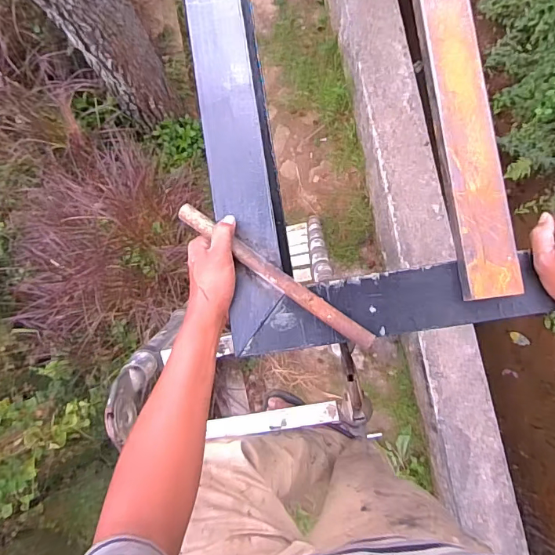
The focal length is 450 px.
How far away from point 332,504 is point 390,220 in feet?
6.625

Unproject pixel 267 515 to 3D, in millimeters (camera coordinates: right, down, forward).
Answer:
(-16, 399, 747)

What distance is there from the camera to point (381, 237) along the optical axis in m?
2.880

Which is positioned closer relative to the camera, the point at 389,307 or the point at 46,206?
the point at 389,307

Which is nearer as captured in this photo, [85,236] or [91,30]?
[91,30]

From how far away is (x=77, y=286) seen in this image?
2199 millimetres

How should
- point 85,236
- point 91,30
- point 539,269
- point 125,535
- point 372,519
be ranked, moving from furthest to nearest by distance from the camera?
1. point 85,236
2. point 91,30
3. point 372,519
4. point 539,269
5. point 125,535

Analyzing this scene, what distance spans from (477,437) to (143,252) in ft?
6.711

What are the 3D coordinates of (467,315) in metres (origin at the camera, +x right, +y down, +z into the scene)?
(0.224, 0.045, 0.525)

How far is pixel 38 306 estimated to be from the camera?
2.406m

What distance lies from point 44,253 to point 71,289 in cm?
37.8

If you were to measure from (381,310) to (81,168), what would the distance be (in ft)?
8.111

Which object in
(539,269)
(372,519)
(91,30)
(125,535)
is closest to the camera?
(125,535)

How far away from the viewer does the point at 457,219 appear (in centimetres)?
51.1

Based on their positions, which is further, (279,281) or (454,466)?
(454,466)

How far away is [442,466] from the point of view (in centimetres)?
250.7

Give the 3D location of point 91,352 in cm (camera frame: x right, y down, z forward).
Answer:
(-102.7, 41.3, 245.6)

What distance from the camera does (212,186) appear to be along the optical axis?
57.4 cm

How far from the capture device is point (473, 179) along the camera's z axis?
50.7 cm

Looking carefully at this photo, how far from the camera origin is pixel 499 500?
2391mm

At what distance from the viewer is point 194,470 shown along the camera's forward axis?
464 millimetres

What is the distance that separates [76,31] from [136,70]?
1.465ft

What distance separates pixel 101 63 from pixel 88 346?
58.37 inches
